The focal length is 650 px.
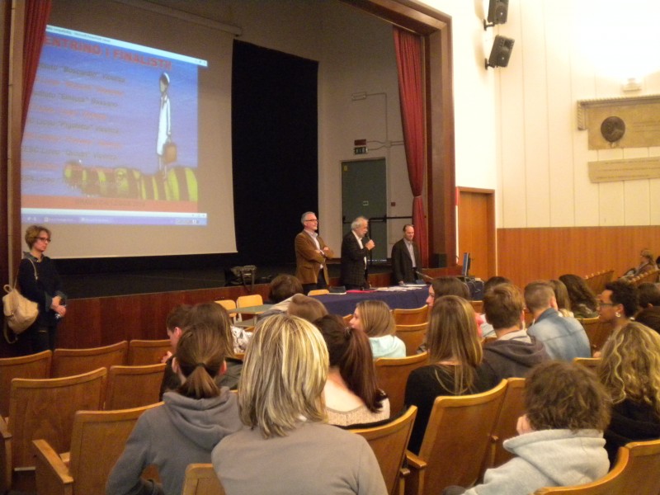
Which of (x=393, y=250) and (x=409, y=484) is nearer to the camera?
(x=409, y=484)

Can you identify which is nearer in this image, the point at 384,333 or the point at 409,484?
the point at 409,484

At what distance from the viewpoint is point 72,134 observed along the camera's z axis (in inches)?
310

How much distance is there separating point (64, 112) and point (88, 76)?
1.89 feet

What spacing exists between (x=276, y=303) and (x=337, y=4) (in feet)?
31.0

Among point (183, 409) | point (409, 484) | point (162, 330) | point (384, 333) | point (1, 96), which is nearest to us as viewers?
point (183, 409)

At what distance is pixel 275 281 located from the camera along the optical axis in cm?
421

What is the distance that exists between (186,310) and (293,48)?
9.91m

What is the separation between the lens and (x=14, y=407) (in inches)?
101

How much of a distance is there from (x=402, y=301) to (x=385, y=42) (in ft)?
22.6

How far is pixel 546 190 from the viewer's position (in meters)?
10.5

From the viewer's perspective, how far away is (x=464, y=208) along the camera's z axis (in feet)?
33.8

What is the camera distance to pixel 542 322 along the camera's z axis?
129 inches

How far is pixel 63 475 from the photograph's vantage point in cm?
200

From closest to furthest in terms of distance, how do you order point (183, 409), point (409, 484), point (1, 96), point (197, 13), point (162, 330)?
point (183, 409)
point (409, 484)
point (1, 96)
point (162, 330)
point (197, 13)

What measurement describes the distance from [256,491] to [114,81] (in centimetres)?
792

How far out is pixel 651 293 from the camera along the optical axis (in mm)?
3748

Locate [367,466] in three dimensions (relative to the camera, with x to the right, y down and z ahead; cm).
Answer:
(8, 46, 134)

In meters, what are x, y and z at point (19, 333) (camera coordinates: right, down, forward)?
(-2.33, 0.65, 4.85)

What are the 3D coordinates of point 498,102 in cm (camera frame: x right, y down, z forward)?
(284, -244, 1086)

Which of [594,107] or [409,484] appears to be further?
[594,107]

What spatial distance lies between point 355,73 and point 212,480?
1156 cm

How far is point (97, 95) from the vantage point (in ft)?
26.6
